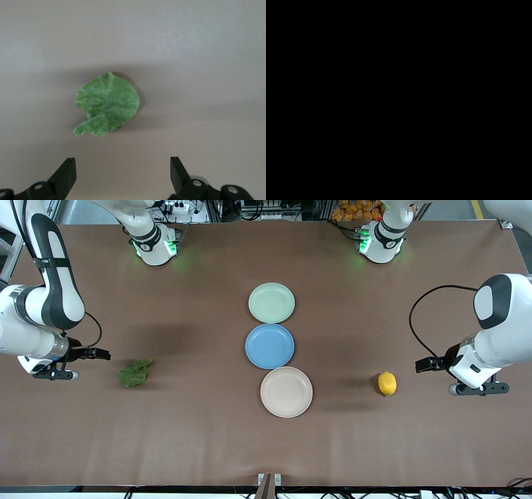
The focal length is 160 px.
- Need the farther of the surface at (36, 118) and the surface at (31, 26) from the camera.
- the surface at (36, 118)
- how about the crinkled green leaf near (107, 105), is it farther than 13 centimeters from the camera
Reply YES or NO.
- YES
- From where this photo was taken, how far away is the surface at (244, 121)?
- 29.8 centimeters
- What's the camera's distance to the surface at (84, 173)?
- 34.8 centimeters
